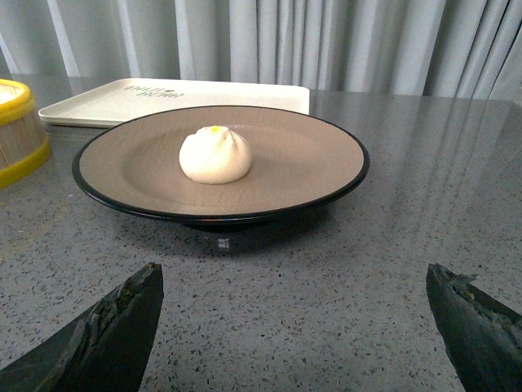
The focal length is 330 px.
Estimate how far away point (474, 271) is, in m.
0.214
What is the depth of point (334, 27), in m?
0.616
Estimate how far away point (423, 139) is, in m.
0.438
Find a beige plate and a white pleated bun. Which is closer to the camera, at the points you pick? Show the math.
Beige plate: at (302, 156), depth ≈ 29.6 cm
White pleated bun: at (216, 156), depth ≈ 24.5 cm
Comparison: 24.5 < 29.6
Closer to the camera: white pleated bun
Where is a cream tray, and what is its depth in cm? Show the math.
Location: (123, 100)
Opposite edges: (44, 108), (308, 90)
Size in pixels = sqrt((308 - 44)^2 + (108 - 90)^2) = 265 px
Real size ≈ 43.2 cm
Distance from the camera = focal length * real size / size in pixels = 330 * 43.2 / 265 = 53.8 cm
